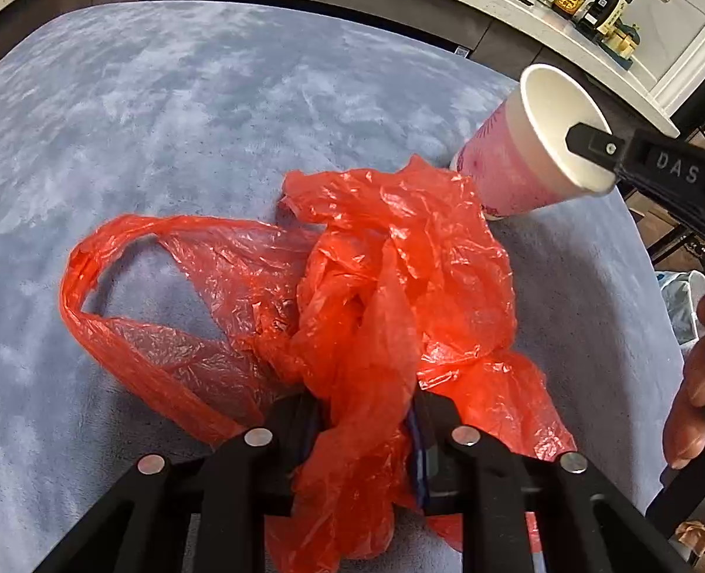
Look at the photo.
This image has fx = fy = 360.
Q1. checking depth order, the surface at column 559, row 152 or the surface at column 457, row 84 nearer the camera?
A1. the surface at column 559, row 152

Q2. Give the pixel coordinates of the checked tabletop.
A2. The camera can't see the checked tabletop from here.

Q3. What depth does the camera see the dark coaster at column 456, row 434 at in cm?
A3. I don't see a dark coaster.

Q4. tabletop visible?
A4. yes

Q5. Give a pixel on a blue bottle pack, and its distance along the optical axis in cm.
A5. I can't find the blue bottle pack in this picture.

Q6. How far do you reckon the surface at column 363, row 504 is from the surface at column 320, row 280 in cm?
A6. about 6.7 cm

